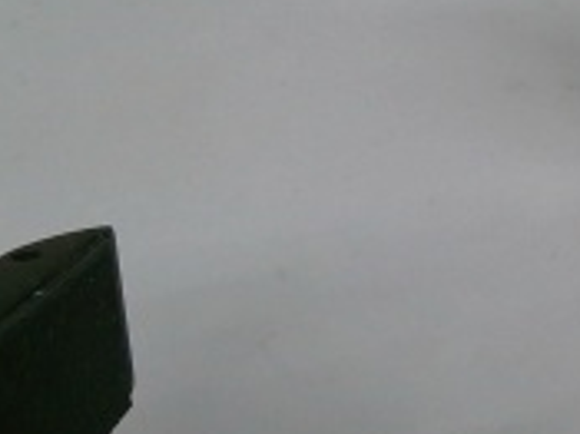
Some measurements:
the spot at pixel (174, 130) depth estimate: 19.5cm
the spot at pixel (210, 14) z-depth: 22.2cm
closest to lens, the spot at pixel (210, 402) or the spot at pixel (323, 71): the spot at pixel (210, 402)
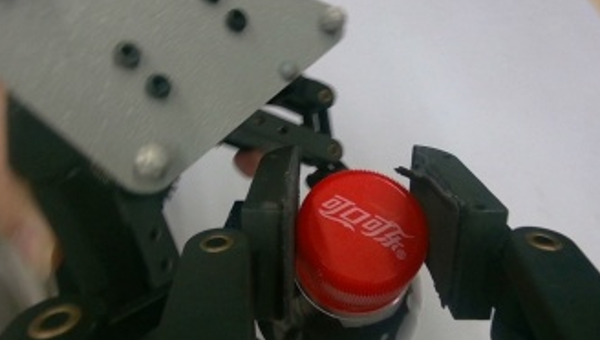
the spot at pixel (436, 247) depth estimate: 10.6cm
the spot at pixel (445, 121) z-depth: 35.0cm
closest to lens, the spot at pixel (436, 90) or the spot at pixel (72, 317): the spot at pixel (72, 317)
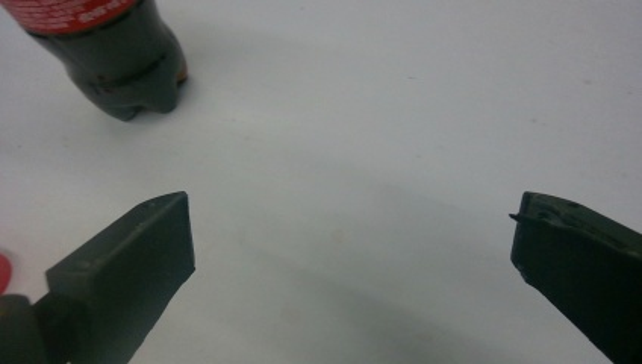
the spot at pixel (182, 188) depth estimate: 17.7cm
the spot at pixel (574, 111) z-depth: 19.1cm
closest to lens, the spot at pixel (308, 176) or the spot at pixel (550, 264): the spot at pixel (550, 264)
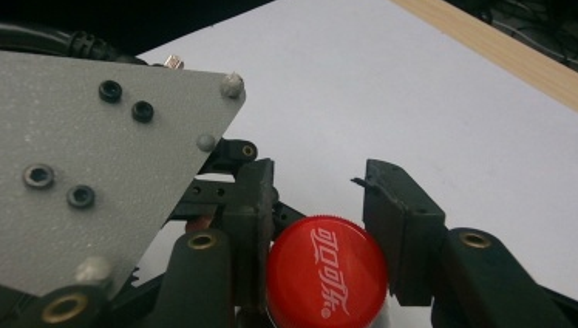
the spot at pixel (44, 102) depth estimate: 5.3cm
the spot at pixel (504, 88) z-depth: 38.0cm
closest to lens, the spot at pixel (164, 152) or the spot at pixel (333, 152): the spot at pixel (164, 152)
